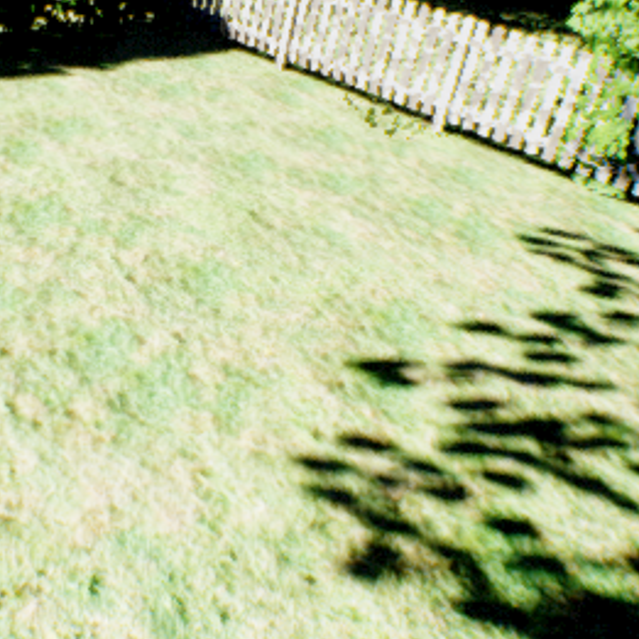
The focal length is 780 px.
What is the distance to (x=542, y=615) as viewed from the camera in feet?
13.4

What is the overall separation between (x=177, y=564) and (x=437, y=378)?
2.34 m

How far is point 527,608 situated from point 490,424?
128 cm

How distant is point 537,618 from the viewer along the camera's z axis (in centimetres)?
407

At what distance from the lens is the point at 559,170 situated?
9.56 meters

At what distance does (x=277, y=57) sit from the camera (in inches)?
426

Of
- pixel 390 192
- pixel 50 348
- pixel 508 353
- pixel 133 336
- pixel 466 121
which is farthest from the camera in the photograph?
pixel 466 121

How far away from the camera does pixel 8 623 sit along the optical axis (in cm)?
322

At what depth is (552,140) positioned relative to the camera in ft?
29.9

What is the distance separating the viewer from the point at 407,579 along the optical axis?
4025 millimetres

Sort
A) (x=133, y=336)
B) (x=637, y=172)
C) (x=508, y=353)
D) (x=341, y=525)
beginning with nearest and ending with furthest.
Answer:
(x=341, y=525) → (x=133, y=336) → (x=508, y=353) → (x=637, y=172)

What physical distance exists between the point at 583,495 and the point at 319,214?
3.25 metres

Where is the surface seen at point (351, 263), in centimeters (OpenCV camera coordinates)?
(22, -48, 648)

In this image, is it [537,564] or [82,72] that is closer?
[537,564]

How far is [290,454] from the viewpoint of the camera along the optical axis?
4483mm

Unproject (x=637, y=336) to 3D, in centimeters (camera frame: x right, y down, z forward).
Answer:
(230, 6, 658)

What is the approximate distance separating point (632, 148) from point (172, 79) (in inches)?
205

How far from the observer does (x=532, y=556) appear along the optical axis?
437 cm

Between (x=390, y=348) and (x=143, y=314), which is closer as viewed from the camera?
(x=143, y=314)

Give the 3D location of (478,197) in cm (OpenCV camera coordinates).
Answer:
(155, -129, 831)

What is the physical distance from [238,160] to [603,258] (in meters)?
3.43

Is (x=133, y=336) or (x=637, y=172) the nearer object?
(x=133, y=336)

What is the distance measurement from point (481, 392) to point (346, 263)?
1581 mm
